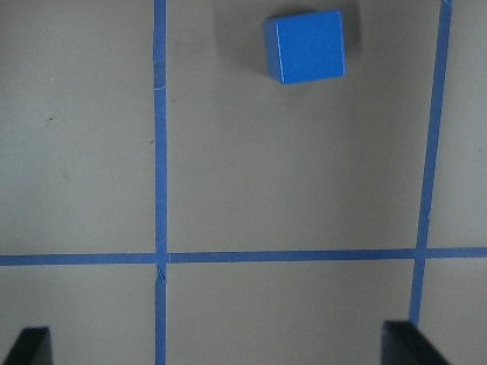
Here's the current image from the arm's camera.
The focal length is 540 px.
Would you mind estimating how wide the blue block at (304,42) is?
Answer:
6 centimeters.
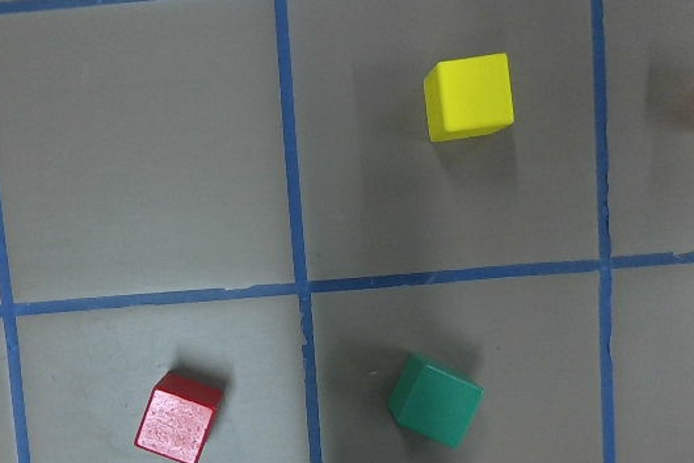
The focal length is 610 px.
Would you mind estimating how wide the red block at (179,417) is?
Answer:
5 centimeters.
